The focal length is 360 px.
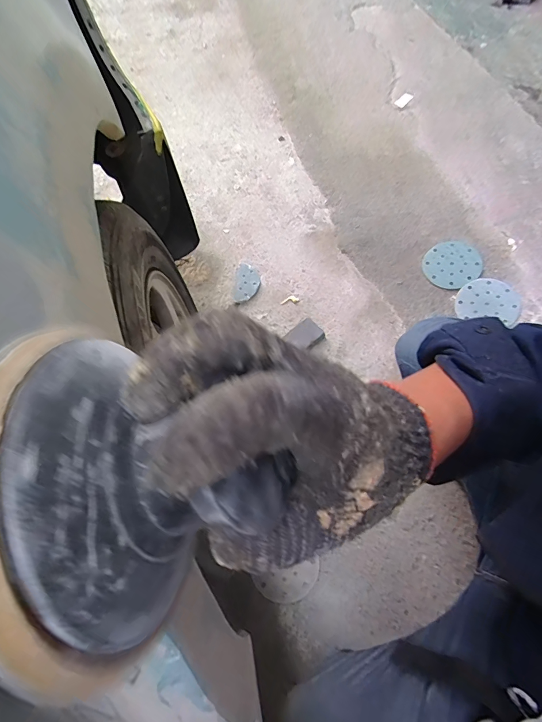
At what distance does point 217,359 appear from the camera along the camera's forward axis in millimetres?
140

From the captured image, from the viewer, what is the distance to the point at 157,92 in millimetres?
1581

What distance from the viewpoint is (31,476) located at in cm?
10.9

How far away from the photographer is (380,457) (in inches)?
6.23

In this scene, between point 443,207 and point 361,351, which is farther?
point 443,207

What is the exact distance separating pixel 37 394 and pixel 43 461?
23 mm

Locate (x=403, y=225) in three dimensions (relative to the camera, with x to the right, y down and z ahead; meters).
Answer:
(0.405, -0.417, 1.106)

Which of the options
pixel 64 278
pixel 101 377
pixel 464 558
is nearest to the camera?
pixel 101 377

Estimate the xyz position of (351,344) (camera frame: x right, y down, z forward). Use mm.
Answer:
(221, -45, 992)

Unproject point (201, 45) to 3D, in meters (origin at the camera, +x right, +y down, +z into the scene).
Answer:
(-0.330, -1.502, 1.718)

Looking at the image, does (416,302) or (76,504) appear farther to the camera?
(416,302)

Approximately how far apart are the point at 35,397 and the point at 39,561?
50mm

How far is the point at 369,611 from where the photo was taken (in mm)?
739

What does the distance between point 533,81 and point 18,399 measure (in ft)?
6.01

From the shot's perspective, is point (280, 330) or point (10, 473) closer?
point (10, 473)

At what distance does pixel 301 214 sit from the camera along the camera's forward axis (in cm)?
120.4

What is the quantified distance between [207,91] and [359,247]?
3.446 ft

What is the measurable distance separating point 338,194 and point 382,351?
59.6 centimetres

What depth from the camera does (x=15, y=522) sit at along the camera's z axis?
0.336 ft

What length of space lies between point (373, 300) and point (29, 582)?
3.402 feet

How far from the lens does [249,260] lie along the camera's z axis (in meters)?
1.11

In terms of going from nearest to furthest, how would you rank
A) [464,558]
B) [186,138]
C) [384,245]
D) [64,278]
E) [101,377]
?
[101,377] < [64,278] < [464,558] < [384,245] < [186,138]

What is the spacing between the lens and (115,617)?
124 millimetres
